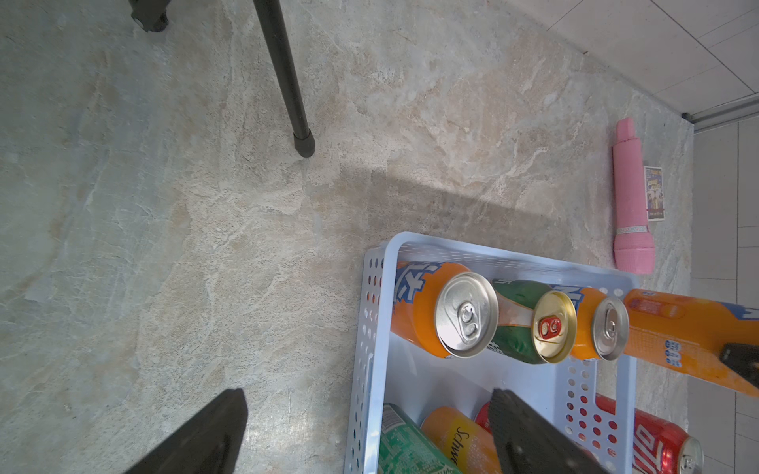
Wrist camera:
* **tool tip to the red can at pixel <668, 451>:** 42.1 cm
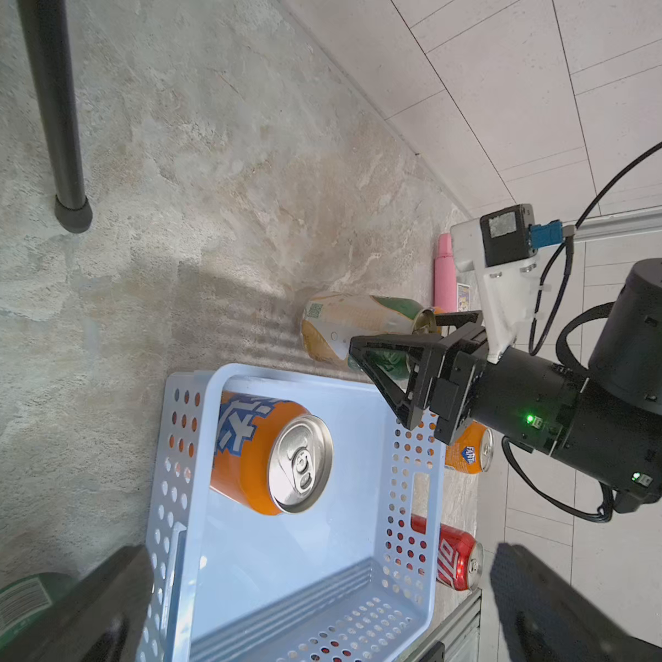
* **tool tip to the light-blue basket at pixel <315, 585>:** 35.6 cm
